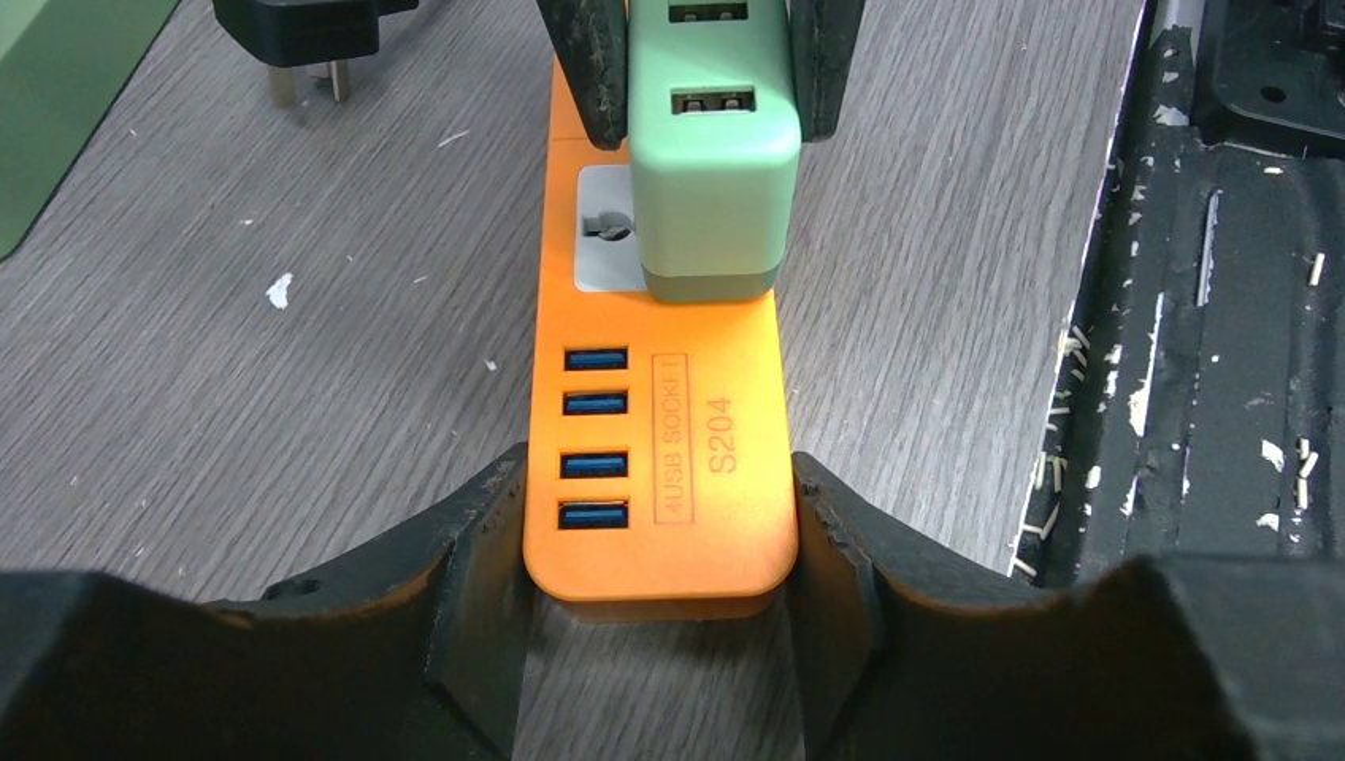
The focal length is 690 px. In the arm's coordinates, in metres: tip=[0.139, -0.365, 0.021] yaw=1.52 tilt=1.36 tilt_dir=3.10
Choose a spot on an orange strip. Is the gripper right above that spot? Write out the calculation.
Orange strip: at (659, 460)
Going straight down, the gripper lands at: (660, 467)
Gap right in the image: about 0.001 m
Gap up in the image: about -0.008 m
Image right, in the arm's axes = (cos(yaw), sin(yaw)) = (cos(1.52), sin(1.52)) = (0.051, 0.999)
Image up, in the arm's axes = (-sin(yaw), cos(yaw)) = (-0.999, 0.051)
Move = gap right * image right + gap up * image up = 0.001 * (0.051, 0.999) + (-0.008) * (-0.999, 0.051) = (0.008, 0.001) m
Goal = tip + move = (0.139, -0.365) + (0.008, 0.001) = (0.147, -0.364) m
Distance to move = sqrt(0.008^2 + 0.001^2) = 0.008 m
Lined up (within 0.02 m)? 0.008 < 0.02, so yes
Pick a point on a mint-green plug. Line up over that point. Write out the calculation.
Mint-green plug: at (714, 175)
Going straight down, the gripper lands at: (660, 467)
Gap right in the image: about 0.012 m
Gap up in the image: about 0.022 m
Image right, in the arm's axes = (cos(yaw), sin(yaw)) = (cos(1.52), sin(1.52)) = (0.051, 0.999)
Image up, in the arm's axes = (-sin(yaw), cos(yaw)) = (-0.999, 0.051)
Move = gap right * image right + gap up * image up = 0.012 * (0.051, 0.999) + 0.022 * (-0.999, 0.051) = (-0.021, 0.013) m
Goal = tip + move = (0.139, -0.365) + (-0.021, 0.013) = (0.118, -0.352) m
Distance to move = sqrt((-0.021)^2 + 0.013^2) = 0.025 m
Lined up before the move (within 0.02 m)? 0.025 >= 0.02, so no
